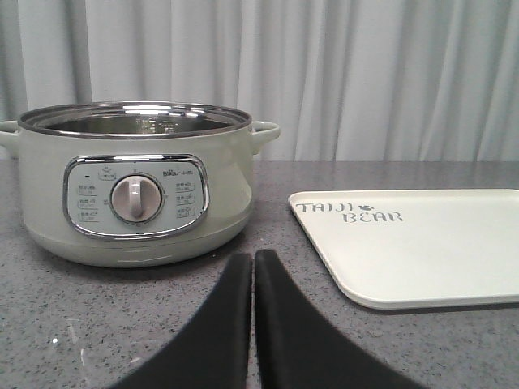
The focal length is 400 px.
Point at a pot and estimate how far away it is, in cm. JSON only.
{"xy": [139, 190], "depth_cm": 32.6}
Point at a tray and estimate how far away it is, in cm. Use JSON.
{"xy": [422, 244], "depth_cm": 44.8}
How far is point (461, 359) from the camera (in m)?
0.285
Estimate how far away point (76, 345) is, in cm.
28.8
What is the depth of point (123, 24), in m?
0.720
